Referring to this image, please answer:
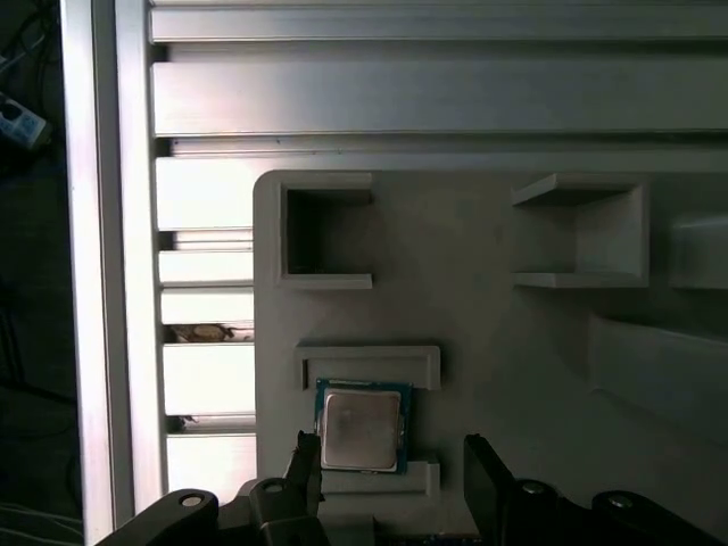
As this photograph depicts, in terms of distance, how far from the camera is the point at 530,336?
7.48 inches

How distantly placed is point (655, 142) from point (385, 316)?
14.2 centimetres

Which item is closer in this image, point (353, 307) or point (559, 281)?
point (559, 281)

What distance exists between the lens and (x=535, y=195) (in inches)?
6.48

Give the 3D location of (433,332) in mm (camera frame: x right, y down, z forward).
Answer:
(29, 22, 189)

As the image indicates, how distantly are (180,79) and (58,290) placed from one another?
1038mm

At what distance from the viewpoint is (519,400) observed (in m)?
0.19

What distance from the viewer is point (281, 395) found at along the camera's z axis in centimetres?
18.8

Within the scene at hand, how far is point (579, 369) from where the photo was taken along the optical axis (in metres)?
0.19

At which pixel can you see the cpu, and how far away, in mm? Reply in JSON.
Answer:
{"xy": [361, 428], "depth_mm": 175}

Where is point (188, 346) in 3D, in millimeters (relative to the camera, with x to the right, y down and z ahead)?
(-76, 29, 193)

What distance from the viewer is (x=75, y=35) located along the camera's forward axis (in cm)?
18.5

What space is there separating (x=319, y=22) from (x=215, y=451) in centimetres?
19.0

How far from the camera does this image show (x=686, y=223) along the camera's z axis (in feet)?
0.61

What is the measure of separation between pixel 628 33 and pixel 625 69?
0.052 ft

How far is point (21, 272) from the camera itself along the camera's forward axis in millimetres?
1011

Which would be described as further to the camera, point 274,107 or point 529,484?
point 274,107

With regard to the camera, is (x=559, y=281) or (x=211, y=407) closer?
(x=559, y=281)
